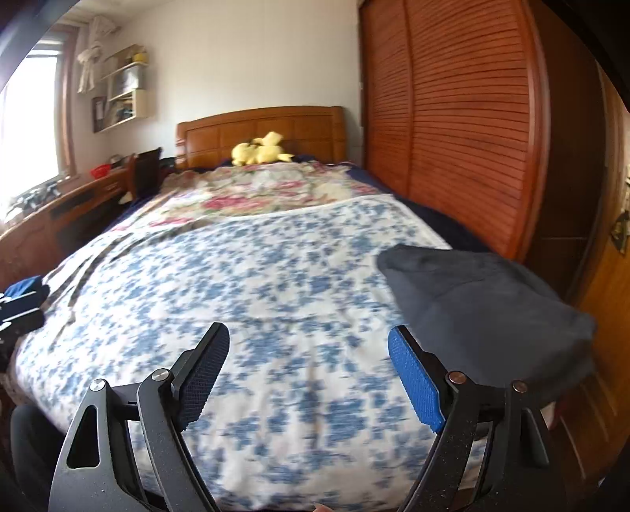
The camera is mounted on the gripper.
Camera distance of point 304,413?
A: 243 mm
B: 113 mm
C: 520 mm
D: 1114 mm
A: 243 mm
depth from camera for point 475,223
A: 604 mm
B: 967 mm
A: 604 mm
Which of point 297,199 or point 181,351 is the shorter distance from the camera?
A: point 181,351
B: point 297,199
A: point 181,351
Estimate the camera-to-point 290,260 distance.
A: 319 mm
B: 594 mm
B: 594 mm
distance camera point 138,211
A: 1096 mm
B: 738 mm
A: 1096 mm
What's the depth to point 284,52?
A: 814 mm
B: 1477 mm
B: 1477 mm
